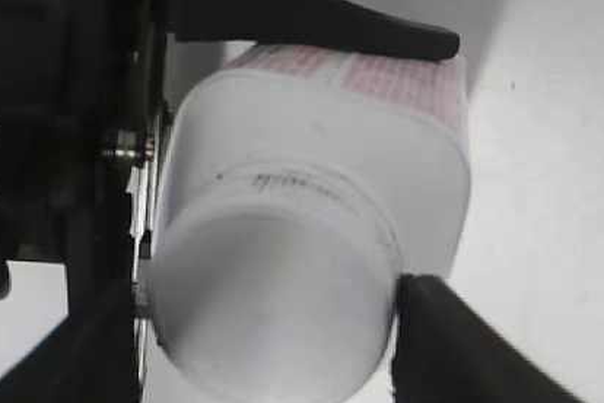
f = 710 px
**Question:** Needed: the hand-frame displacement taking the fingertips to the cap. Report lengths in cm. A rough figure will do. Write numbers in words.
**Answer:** Right zero centimetres / up one centimetre / back one centimetre

